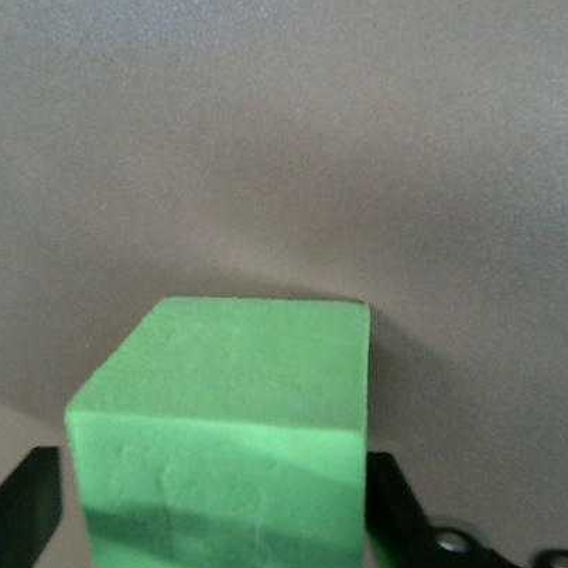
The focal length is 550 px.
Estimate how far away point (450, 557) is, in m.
0.10
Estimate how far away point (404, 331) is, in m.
0.15
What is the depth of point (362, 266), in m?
0.15
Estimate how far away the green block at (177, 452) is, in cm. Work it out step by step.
Real size ≈ 5.7 cm
Endpoints: (72, 452), (365, 452)
Apparent size = 365 − 72 = 293 px
Depth = focal length × real size / apparent size = 550 × 5.7 / 293 = 10.7 cm
